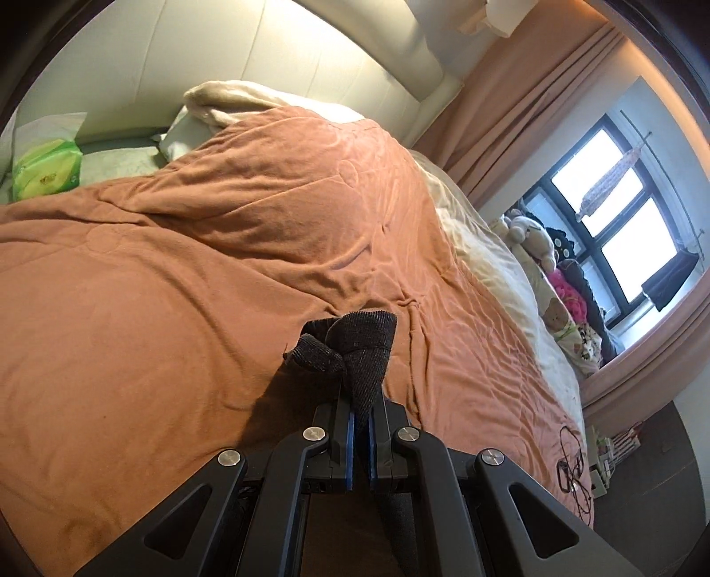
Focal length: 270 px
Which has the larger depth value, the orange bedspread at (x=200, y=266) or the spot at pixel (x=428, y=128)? spot at pixel (x=428, y=128)
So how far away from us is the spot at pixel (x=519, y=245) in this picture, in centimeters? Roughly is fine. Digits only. 125
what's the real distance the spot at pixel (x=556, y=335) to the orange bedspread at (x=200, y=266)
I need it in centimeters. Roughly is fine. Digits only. 168
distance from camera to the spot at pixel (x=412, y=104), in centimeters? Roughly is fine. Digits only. 100
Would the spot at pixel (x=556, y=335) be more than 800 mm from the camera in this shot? yep
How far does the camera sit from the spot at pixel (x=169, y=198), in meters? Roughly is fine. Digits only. 0.27
